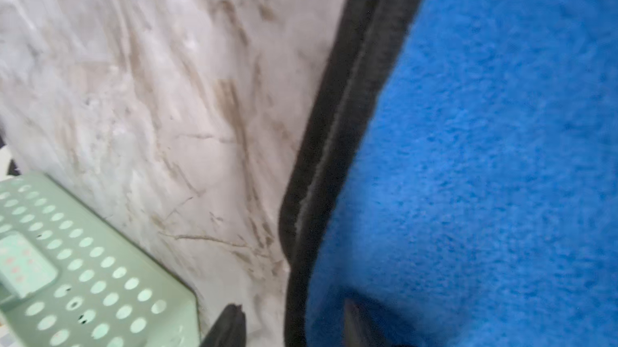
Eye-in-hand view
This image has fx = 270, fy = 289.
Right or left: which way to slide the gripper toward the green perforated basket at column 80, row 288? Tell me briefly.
From what I can see, left.

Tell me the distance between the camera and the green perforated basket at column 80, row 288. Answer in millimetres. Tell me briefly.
Roughly 188 mm from the viewpoint.

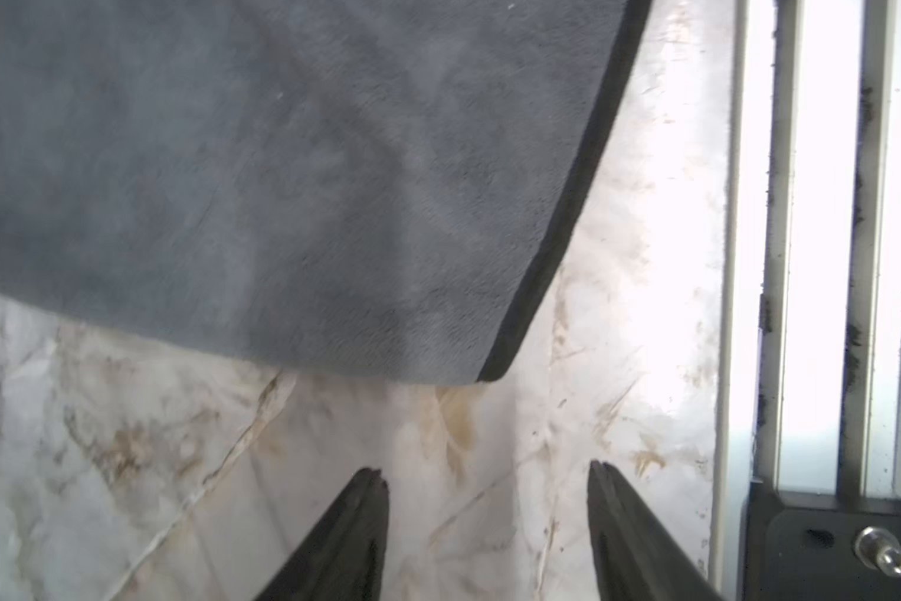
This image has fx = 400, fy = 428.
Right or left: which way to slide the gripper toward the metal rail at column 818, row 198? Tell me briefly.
From what I can see, right.

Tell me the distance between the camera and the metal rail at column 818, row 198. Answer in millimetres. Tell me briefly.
Roughly 141 mm from the viewpoint.

